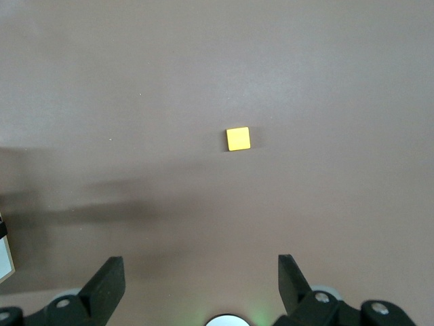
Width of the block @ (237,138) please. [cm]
5.4 centimetres.
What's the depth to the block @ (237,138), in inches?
24.8 inches.
